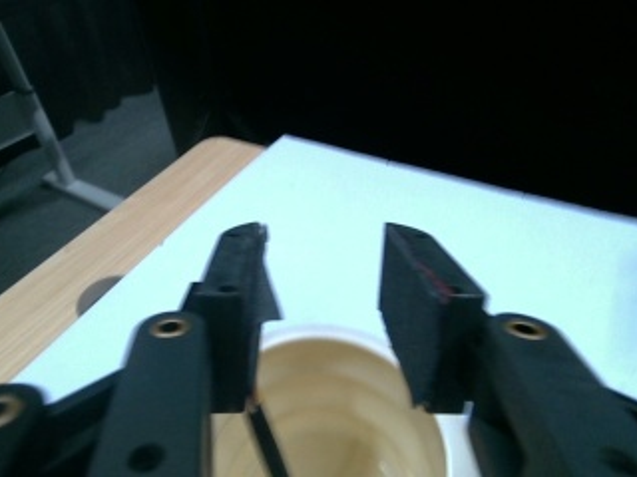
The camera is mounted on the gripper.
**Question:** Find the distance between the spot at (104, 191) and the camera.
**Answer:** approximately 4.9 feet

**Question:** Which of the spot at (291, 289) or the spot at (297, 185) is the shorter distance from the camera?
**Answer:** the spot at (291, 289)

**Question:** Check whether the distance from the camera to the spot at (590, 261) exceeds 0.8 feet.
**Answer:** yes

